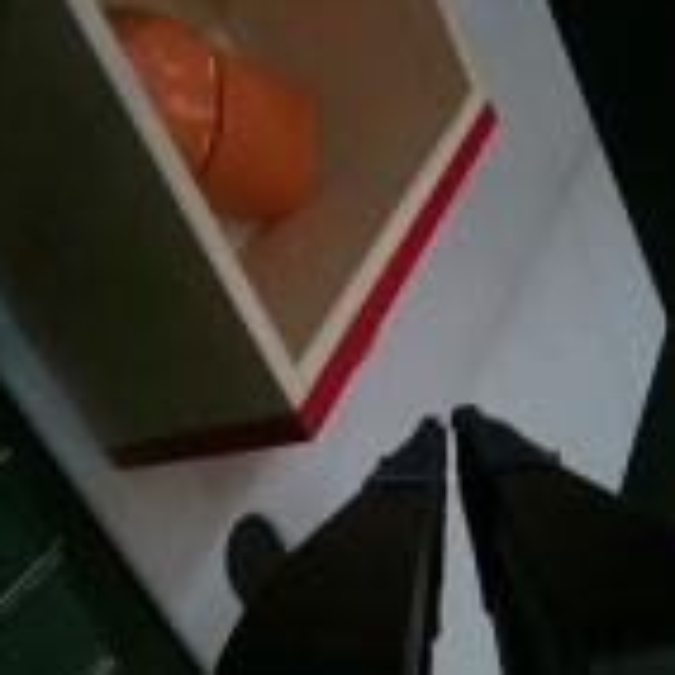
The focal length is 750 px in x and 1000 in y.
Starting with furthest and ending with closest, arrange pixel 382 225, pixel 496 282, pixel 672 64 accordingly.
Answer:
pixel 672 64
pixel 496 282
pixel 382 225

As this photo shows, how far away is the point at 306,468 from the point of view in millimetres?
281

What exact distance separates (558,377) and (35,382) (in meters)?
0.265

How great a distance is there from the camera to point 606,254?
17.33 inches

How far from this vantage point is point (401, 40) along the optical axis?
24.0cm

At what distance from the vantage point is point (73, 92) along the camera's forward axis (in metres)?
0.158

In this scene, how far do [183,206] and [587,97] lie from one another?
361 mm

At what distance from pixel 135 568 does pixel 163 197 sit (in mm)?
110

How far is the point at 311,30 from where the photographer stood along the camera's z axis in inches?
10.14

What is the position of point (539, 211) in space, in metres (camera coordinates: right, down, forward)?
(0.111, -0.052, 0.400)

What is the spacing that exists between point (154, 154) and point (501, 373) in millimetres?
242

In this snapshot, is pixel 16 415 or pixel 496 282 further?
pixel 496 282

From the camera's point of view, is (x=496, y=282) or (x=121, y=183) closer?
(x=121, y=183)

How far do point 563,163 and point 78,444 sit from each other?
299 mm

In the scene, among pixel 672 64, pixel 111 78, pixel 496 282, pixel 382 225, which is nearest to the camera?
pixel 111 78

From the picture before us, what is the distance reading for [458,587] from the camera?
322 millimetres

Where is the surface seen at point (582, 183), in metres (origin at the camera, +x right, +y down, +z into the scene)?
(0.147, -0.070, 0.434)

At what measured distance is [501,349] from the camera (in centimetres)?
36.4

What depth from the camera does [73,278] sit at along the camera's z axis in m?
0.194

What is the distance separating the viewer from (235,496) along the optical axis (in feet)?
0.857

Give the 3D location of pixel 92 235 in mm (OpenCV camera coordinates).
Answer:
(-55, -18, 179)

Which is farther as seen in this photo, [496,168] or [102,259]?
[496,168]
